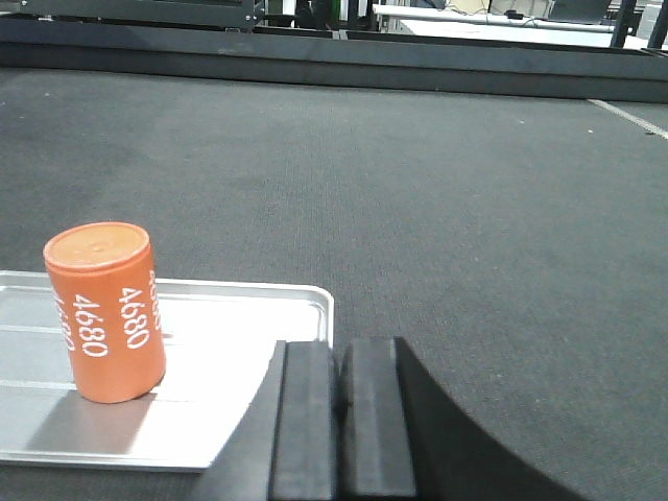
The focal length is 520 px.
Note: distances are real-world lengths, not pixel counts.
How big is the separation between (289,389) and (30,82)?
2.886 feet

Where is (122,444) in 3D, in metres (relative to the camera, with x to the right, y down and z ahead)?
(-0.100, 0.100, 0.244)

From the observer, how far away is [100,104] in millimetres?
727

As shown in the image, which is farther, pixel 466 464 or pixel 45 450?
pixel 45 450

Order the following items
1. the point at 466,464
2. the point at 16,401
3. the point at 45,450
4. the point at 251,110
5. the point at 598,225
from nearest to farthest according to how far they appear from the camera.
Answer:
the point at 466,464 < the point at 45,450 < the point at 16,401 < the point at 598,225 < the point at 251,110

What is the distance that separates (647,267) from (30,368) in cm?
44.4

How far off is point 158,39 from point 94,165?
41.9 centimetres

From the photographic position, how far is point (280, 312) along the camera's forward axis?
1.115 ft

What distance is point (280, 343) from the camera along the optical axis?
110 mm

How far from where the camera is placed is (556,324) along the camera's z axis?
349 millimetres

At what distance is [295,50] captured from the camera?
2.875ft

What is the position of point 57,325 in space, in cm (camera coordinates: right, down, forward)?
(-16.7, 5.6, 31.3)

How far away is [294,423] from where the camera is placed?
0.085 m

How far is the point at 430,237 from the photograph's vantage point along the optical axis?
1.466 ft

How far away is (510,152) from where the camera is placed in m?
0.657

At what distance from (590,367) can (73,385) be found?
0.294 metres

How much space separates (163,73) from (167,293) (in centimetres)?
65.7

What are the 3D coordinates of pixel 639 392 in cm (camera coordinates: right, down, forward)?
(17.4, 9.2, 29.7)

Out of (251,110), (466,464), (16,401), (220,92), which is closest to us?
(466,464)

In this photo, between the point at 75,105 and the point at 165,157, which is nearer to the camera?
the point at 165,157

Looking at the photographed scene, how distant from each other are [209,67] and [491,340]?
2.402ft

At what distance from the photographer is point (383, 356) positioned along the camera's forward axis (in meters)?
0.104

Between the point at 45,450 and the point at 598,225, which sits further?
the point at 598,225
